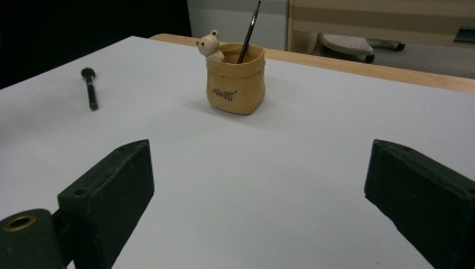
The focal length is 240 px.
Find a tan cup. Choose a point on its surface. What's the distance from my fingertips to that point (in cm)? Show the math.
Where the fingertips would meet: at (256, 153), depth ≈ 11.2 cm
Tan cup: at (234, 85), depth ≈ 30.9 cm
Ahead = object depth − fingertip depth = 30.9 − 11.2 = 19.7 cm
Right of the fingertips ≈ -1.1 cm
Down from the fingertips ≈ -7.1 cm
Distance = √(ahead² + right² + down²) = √(19.7² + (-1.1)² + (-7.1)²) = 21.0 cm
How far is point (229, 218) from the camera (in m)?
0.22
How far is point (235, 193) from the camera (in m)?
0.24
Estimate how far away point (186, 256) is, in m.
0.20
